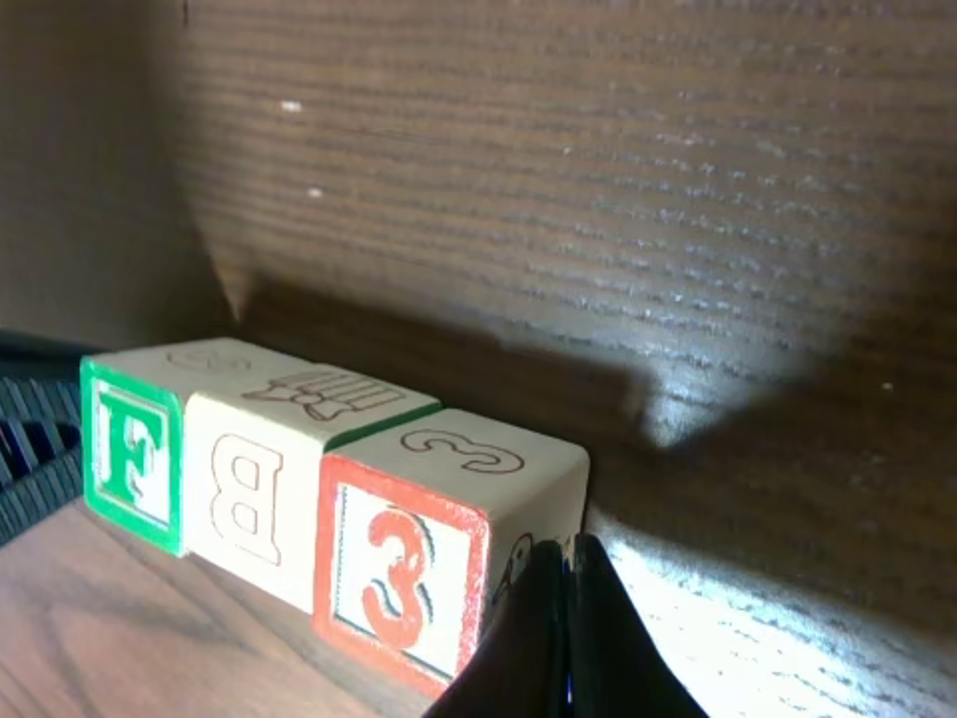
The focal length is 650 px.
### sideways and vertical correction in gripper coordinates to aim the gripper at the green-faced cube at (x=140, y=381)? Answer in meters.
Go 0.070 m to the left and 0.022 m up.

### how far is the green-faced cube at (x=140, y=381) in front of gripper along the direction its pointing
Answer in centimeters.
2.5 cm along the approach axis.

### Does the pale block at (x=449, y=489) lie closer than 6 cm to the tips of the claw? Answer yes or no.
yes

